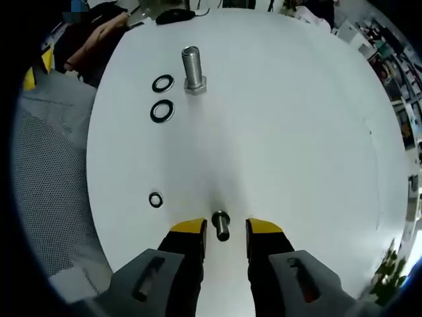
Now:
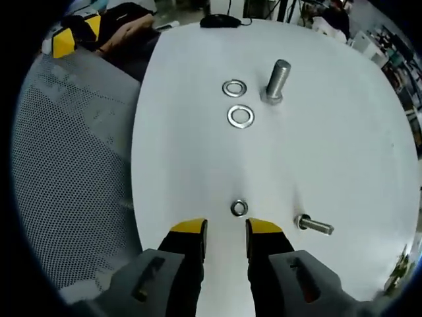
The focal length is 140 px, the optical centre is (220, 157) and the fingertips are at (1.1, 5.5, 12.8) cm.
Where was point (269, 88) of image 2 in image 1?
[189, 77]
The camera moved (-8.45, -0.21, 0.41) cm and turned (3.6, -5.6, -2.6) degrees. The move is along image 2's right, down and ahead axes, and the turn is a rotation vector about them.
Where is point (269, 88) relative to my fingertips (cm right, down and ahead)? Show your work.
In image 1: (189, 77)
Lens distortion: too large to triangulate
Estimated depth ≈ 15.9 cm
Right of the camera ≈ 6.4 cm
Down from the camera ≈ -9.2 cm
Offset = (right, down, depth) - fingertips = (6.4, -9.2, 15.9) - (1.1, 5.5, 12.8) = (5.3, -14.7, 3.1) cm
Between the fingers? no
